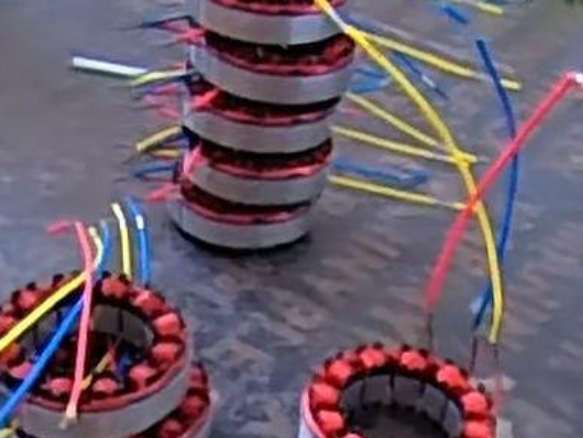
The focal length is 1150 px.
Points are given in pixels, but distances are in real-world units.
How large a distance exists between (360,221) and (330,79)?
115 millimetres

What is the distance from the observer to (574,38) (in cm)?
95.0

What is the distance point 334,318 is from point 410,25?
1.157ft

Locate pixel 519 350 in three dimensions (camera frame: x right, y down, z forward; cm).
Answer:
(11.8, 6.8, 59.9)

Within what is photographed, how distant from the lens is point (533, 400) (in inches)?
22.57

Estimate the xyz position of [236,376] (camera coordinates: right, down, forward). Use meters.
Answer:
(-0.027, 0.076, 0.562)

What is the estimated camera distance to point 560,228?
2.307ft

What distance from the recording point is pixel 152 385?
0.47 m

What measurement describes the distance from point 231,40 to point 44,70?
0.893ft

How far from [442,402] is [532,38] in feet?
1.59

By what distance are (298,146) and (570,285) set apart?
0.17 metres

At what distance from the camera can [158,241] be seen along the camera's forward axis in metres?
0.65

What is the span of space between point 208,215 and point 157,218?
1.53 inches

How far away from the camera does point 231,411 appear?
542 mm

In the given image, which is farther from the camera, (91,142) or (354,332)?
(91,142)

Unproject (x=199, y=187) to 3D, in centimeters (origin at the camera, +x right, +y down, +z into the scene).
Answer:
(-5.1, -1.7, 63.6)

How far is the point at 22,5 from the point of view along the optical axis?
0.92 meters

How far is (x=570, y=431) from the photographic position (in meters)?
0.56

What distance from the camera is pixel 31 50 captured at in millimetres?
841
